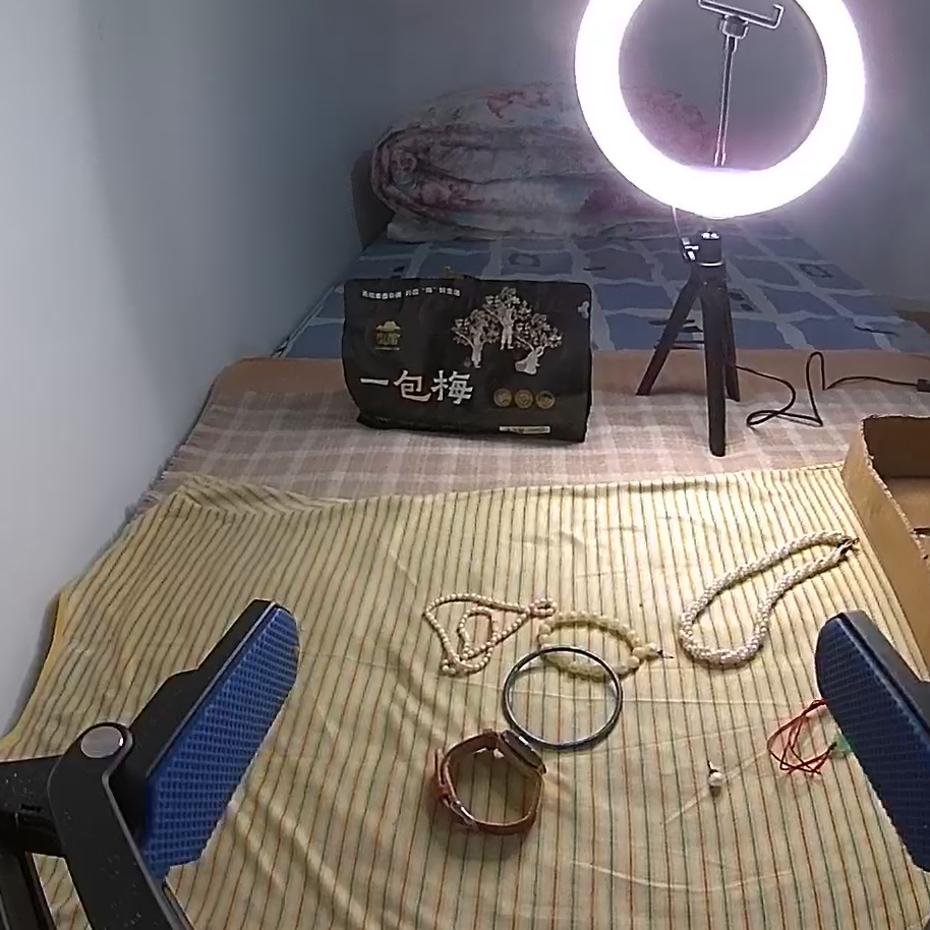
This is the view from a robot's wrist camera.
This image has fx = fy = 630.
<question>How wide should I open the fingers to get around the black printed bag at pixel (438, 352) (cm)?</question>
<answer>14.4 cm</answer>
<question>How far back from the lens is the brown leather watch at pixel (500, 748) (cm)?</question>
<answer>30.7 cm</answer>
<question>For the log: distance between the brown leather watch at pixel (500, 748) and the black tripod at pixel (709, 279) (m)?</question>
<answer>0.434 m</answer>
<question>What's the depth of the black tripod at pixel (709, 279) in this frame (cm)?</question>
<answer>55.5 cm</answer>
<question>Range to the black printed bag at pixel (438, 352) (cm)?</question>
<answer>57.0 cm</answer>
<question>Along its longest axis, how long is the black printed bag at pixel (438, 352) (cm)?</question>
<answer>23.7 cm</answer>
